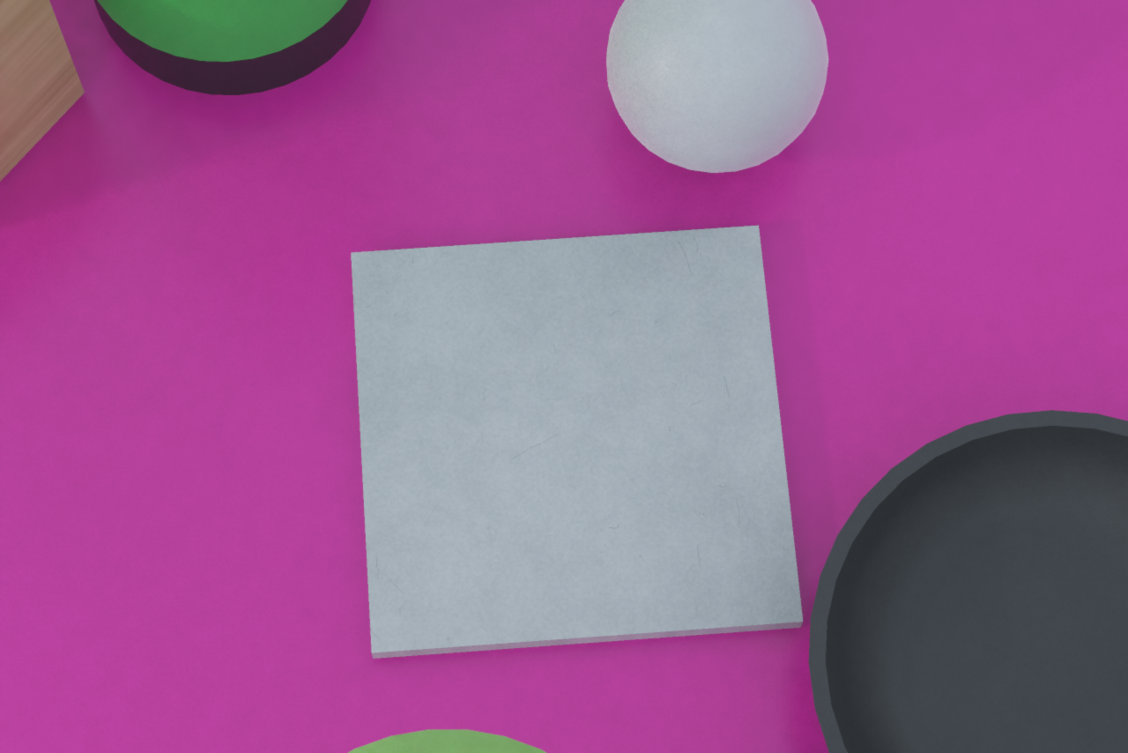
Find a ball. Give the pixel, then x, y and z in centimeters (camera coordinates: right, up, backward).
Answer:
[716, 78], at (2.8, 5.5, -46.1)

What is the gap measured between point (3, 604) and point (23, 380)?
4.4cm

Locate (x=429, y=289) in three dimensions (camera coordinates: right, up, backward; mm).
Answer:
(-26, 17, -483)

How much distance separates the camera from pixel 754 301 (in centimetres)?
48.3

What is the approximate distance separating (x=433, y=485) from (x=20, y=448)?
0.262ft

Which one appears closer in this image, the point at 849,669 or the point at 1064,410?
the point at 849,669

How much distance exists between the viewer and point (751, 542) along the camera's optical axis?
1.532 feet

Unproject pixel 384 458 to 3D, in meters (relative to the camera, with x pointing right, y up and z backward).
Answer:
(-0.034, -0.015, -0.472)

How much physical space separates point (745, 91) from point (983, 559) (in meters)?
0.098

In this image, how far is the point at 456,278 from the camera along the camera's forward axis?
1.589 ft

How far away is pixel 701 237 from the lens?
1.600 ft

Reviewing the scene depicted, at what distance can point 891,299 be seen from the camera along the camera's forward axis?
1.603 ft

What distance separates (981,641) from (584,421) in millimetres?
85

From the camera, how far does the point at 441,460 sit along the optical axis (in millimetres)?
472

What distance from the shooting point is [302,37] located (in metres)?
0.489

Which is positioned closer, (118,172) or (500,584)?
(500,584)

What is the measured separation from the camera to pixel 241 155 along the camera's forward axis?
19.59 inches
